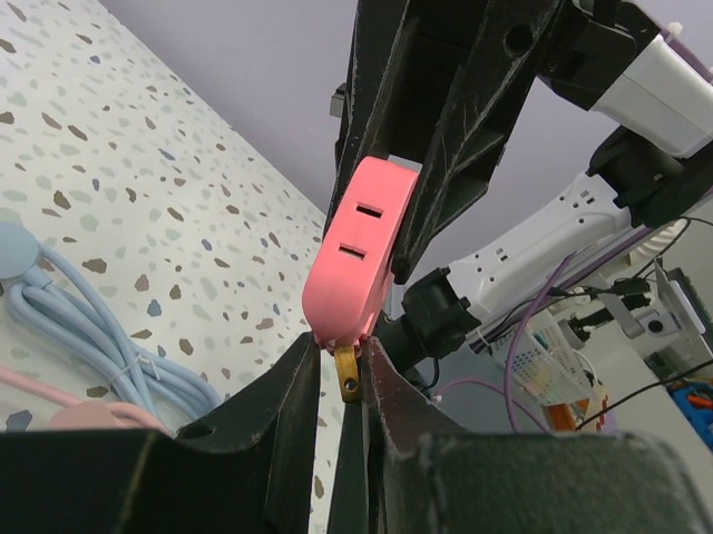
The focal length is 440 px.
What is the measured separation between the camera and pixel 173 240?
1.440 feet

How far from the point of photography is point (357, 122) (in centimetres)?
13.6

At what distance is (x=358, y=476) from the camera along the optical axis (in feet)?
1.376

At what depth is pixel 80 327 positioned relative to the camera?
0.282 metres

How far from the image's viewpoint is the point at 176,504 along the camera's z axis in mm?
38

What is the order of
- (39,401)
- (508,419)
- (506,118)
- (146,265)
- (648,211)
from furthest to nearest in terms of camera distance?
(508,419), (648,211), (146,265), (39,401), (506,118)

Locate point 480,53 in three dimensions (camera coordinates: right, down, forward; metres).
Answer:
(0.037, -0.068, 0.135)

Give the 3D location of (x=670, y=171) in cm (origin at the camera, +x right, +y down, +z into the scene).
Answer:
(29.3, -9.4, 41.1)

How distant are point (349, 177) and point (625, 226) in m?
0.412

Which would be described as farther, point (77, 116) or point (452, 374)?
point (452, 374)

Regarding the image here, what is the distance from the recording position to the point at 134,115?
523 millimetres

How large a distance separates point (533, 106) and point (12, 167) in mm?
675

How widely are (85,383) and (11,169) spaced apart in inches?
7.68

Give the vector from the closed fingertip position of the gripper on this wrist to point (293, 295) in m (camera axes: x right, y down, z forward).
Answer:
(-0.079, 0.006, 0.392)

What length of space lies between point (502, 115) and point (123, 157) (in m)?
0.435

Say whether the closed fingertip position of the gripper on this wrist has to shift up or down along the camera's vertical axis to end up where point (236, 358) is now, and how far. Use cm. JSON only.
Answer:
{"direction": "down", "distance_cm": 5.8}

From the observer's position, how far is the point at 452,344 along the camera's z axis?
1.693 ft

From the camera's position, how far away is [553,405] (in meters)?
1.019

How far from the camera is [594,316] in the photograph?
4.585 ft

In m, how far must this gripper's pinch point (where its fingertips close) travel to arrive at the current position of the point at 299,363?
0.038

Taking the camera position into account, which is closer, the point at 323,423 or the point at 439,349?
the point at 323,423

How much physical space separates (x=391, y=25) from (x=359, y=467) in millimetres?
399

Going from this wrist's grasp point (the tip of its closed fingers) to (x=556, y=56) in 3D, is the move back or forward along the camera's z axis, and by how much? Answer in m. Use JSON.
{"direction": "forward", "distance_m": 0.076}

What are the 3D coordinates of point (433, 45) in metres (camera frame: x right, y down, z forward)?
(0.026, -0.083, 0.159)

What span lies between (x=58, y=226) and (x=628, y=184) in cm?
52.2

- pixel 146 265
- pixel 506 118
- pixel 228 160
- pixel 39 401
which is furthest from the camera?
pixel 228 160

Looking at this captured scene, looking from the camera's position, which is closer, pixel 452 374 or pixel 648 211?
pixel 648 211
